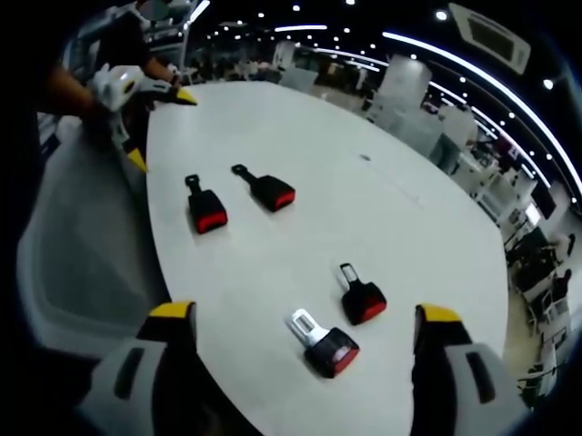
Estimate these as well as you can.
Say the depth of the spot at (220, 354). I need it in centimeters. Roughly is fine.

Roughly 16 centimeters.

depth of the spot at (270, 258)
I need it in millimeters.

It's about 259 millimeters away.

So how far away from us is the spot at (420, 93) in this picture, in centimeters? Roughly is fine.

About 344 centimeters.

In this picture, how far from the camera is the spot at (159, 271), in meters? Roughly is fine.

Somewhere near 0.21 meters.

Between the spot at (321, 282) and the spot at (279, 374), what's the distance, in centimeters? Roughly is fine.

Just about 13 centimeters.

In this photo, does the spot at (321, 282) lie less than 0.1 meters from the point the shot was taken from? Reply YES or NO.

NO

